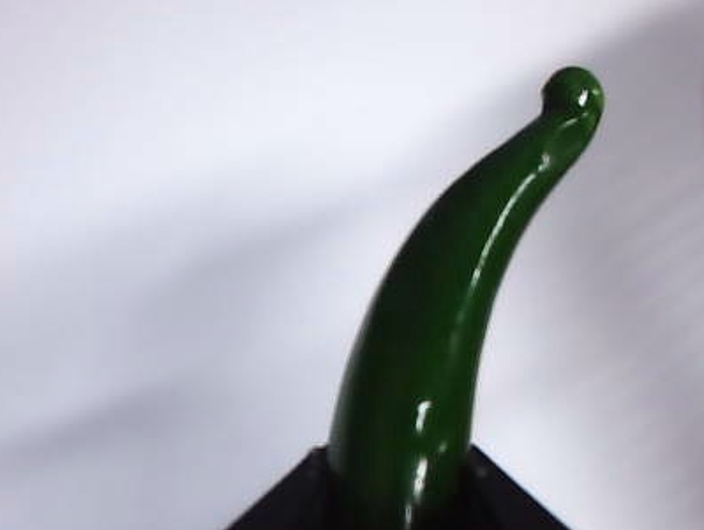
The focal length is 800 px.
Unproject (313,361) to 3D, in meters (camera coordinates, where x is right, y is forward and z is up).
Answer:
(-0.015, 0.311, -0.038)

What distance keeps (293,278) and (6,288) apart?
106 mm

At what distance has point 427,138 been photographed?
35.5 centimetres

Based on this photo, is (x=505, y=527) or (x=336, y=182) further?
(x=336, y=182)

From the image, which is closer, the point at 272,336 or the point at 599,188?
the point at 272,336

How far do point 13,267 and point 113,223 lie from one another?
0.130ft

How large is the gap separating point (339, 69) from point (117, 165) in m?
0.104

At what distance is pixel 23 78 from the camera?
339mm

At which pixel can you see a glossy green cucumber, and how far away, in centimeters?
[436,364], 11.7 centimeters

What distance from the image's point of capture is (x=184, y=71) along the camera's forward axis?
0.350 meters

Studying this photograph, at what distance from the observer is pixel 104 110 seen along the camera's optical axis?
0.339 m

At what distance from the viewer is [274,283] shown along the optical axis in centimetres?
32.1

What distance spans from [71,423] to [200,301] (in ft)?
0.209

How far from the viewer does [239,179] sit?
0.336 metres

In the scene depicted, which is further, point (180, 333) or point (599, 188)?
point (599, 188)

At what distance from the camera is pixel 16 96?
0.335 metres

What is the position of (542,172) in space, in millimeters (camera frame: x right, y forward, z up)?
(32, 133, 15)

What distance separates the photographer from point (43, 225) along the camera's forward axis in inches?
12.48
